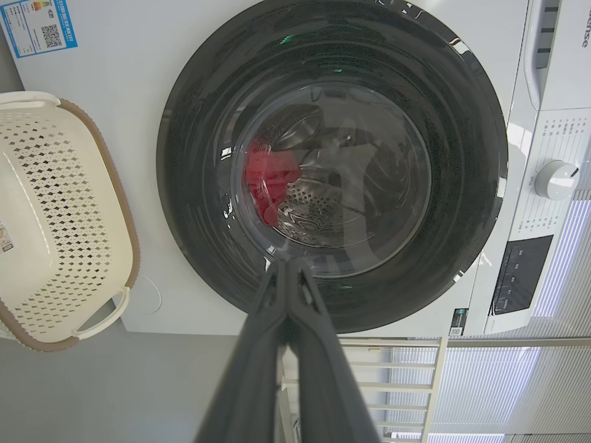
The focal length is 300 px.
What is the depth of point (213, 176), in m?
0.424
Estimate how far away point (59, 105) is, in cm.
34.9
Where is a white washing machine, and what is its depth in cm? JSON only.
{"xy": [316, 123], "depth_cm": 44.1}
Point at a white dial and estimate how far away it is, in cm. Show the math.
Pixel: (557, 177)
Edge pixels: (538, 174), (576, 186)
Size in pixels = √((576 - 538)² + (186 - 174)²) = 40 px
True size ≈ 5.5 cm
Depth = focal length · true size / size in pixels = 300 · 5.5 / 40 = 41.2 cm
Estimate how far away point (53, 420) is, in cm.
45.4
